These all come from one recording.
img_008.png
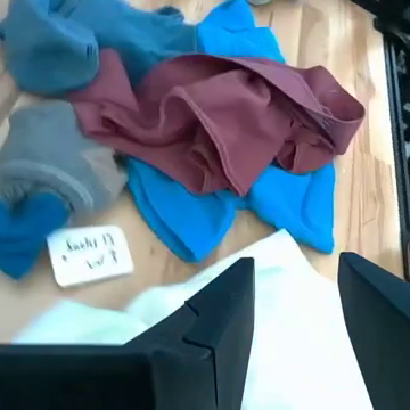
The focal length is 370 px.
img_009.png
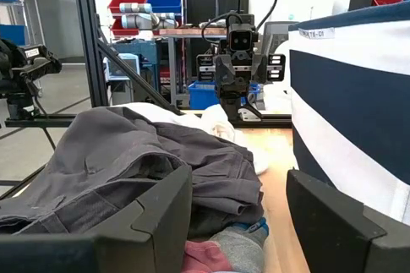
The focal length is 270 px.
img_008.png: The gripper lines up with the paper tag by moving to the left.
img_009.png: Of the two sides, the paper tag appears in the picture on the right.
